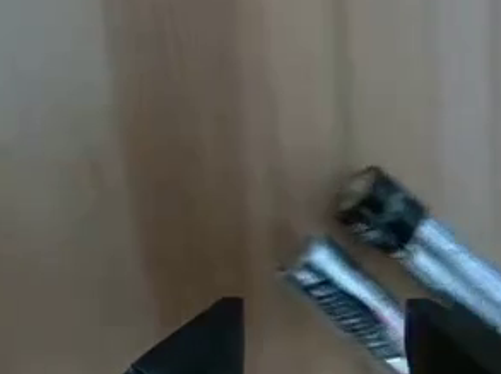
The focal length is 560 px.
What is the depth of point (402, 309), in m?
0.12
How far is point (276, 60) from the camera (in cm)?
11.4
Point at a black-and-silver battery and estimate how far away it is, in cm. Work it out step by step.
Position in the image: (383, 214)
Edge pixels: (419, 278), (452, 233)
Span in the image = sqrt((452 - 419)**2 + (278 - 233)**2) = 56 px
Real span ~ 1.2 cm
Depth = focal length * real span / span in the image = 560 * 1.2 / 56 = 12.0 cm
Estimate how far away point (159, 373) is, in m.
0.07
